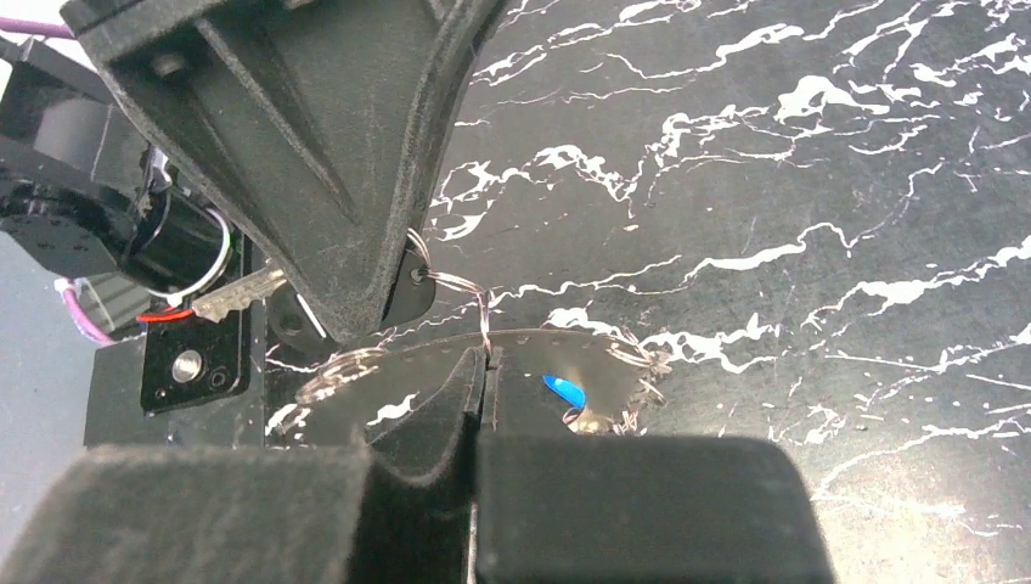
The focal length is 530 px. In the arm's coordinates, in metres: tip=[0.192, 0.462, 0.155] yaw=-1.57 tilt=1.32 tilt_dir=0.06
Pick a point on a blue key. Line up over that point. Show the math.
Blue key: at (567, 389)
Spot straight below the gripper: (552, 440)
Gap right in the image ≈ 0.009 m
Gap up in the image ≈ 0.025 m
Image right, in the arm's axes = (cos(yaw), sin(yaw)) = (cos(-1.57), sin(-1.57)) = (0.001, -1.000)
Image up, in the arm's axes = (-sin(yaw), cos(yaw)) = (1.000, 0.001)
Move = gap right * image right + gap up * image up = 0.009 * (0.001, -1.000) + 0.025 * (1.000, 0.001) = (0.025, -0.009) m
Goal = tip + move = (0.192, 0.462) + (0.025, -0.009) = (0.217, 0.453) m
Length of the move = sqrt(0.025^2 + (-0.009)^2) = 0.027 m
Lined up to begin with (within 0.02 m)? 0.027 >= 0.02, so no
